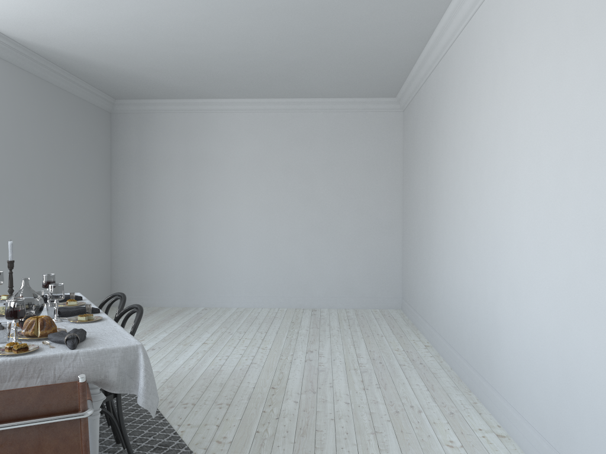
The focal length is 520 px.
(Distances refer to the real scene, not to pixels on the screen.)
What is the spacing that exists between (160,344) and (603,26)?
519 cm

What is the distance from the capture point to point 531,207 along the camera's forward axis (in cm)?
319

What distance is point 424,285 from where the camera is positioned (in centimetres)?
660

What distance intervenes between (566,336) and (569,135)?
1040mm

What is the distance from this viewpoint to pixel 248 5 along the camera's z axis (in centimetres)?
471

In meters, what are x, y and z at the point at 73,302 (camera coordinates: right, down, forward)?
(-1.54, 0.51, 3.52)

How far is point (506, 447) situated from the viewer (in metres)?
3.28

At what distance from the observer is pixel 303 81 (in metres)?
7.27

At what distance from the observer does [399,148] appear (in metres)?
8.37

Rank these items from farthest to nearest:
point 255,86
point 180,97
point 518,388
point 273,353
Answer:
point 180,97, point 255,86, point 273,353, point 518,388

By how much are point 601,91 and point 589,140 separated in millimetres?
233

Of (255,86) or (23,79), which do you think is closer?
(23,79)

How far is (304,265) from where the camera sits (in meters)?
8.45

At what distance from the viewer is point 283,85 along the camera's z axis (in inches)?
295

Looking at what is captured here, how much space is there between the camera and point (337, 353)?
18.3 feet

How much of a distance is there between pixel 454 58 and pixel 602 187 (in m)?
3.07

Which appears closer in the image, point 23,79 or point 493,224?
point 493,224

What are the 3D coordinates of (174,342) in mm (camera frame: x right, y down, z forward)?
(-1481, 1338, 6067)

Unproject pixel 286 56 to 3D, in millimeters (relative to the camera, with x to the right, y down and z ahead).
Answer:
(-191, -2006, 6167)

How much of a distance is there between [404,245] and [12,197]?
5420mm

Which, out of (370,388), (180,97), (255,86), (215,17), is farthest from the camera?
(180,97)

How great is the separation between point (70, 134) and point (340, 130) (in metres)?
3.99

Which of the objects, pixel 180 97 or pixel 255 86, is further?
pixel 180 97
